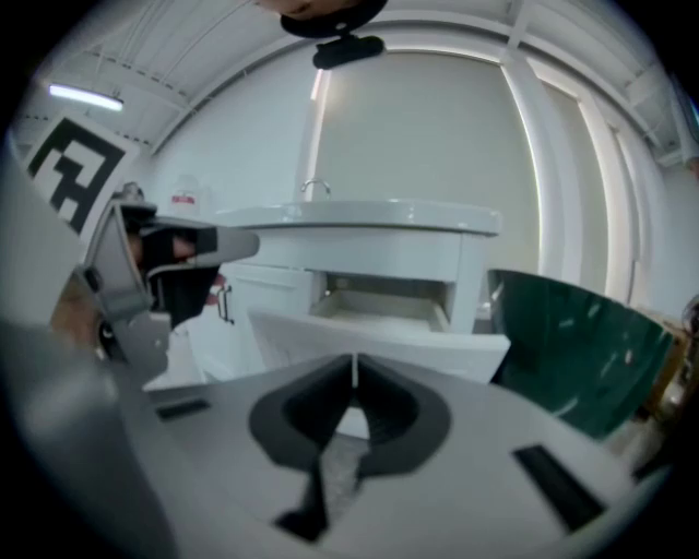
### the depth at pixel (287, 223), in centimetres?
33.5

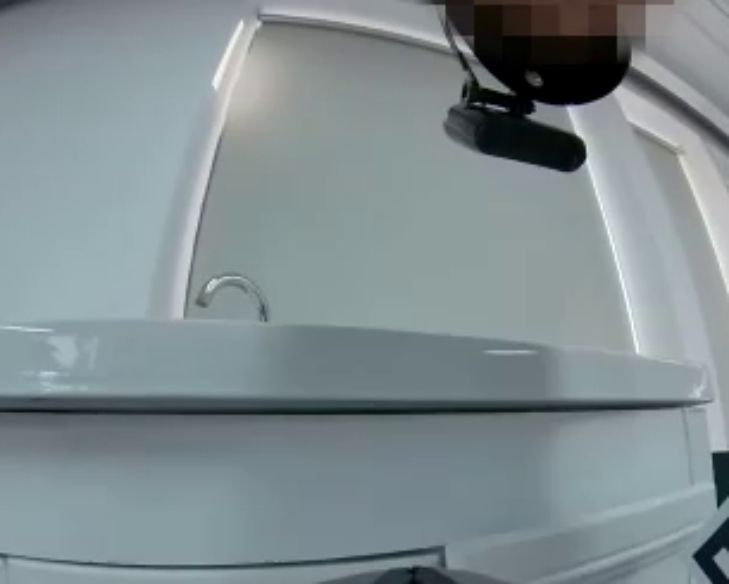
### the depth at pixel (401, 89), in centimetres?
150.4

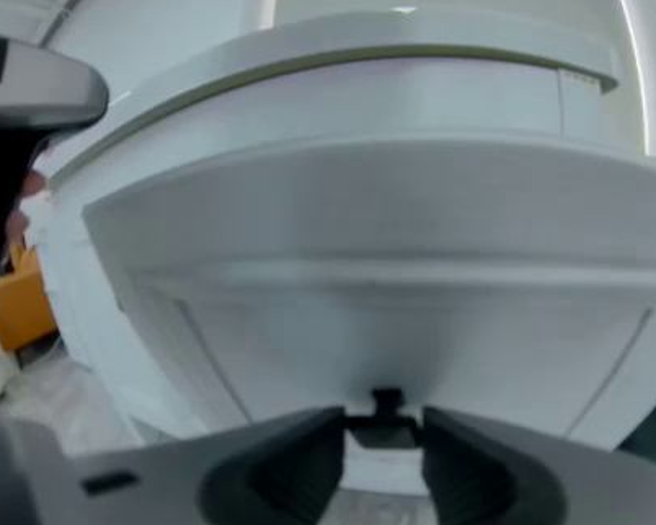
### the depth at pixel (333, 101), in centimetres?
22.5

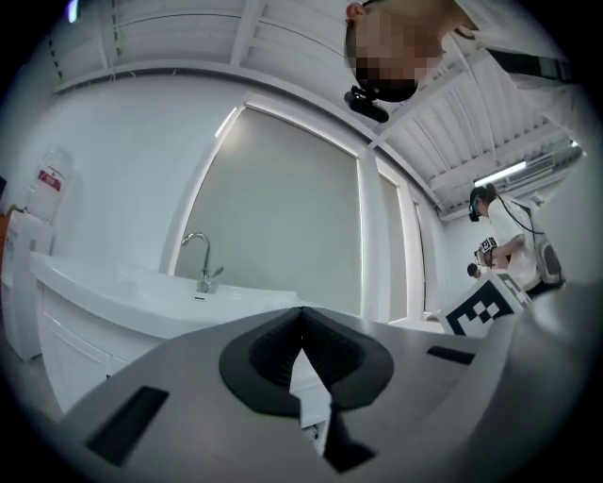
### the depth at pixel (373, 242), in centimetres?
135.9

